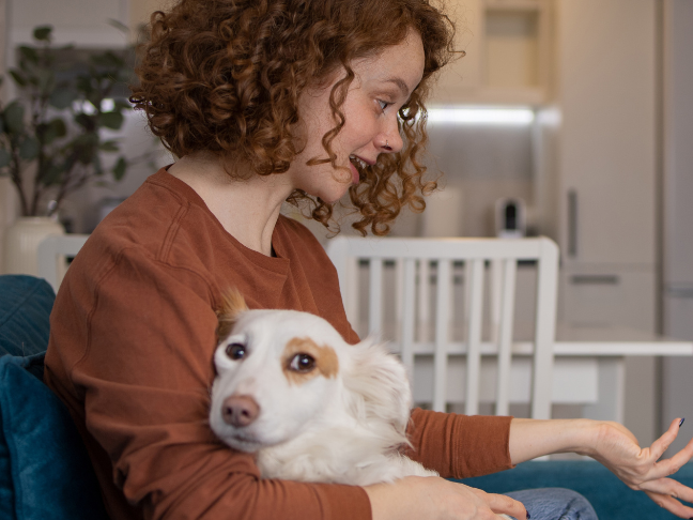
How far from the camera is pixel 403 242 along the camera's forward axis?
6.86 feet

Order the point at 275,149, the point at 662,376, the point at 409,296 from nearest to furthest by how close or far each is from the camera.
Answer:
the point at 275,149 → the point at 409,296 → the point at 662,376

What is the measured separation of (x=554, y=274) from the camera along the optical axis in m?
2.10

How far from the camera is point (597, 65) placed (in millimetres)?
3936

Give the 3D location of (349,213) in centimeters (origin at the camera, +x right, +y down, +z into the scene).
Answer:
(1, -8, 155)

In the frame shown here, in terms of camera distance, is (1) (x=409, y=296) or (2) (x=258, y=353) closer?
(2) (x=258, y=353)

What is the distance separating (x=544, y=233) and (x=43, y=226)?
2.30 m

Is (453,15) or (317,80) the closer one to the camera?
(317,80)

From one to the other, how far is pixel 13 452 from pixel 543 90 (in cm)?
367

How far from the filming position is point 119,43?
11.8 ft

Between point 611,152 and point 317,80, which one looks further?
point 611,152

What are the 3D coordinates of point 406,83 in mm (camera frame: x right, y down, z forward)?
(78, -222, 1174)

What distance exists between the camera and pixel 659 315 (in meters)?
3.96

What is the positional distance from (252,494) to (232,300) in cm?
23

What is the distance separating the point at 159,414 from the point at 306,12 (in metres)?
0.50

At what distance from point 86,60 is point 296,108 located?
2862mm

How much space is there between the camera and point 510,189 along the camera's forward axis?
4573mm

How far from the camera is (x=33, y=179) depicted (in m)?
3.47

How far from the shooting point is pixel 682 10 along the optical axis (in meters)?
3.83

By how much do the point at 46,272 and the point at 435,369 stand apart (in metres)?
0.91

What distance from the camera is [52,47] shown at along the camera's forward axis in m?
3.56

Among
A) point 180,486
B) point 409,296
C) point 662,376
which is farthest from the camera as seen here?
point 662,376

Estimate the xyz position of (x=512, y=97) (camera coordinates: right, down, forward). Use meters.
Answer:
(0.77, -0.75, 4.23)
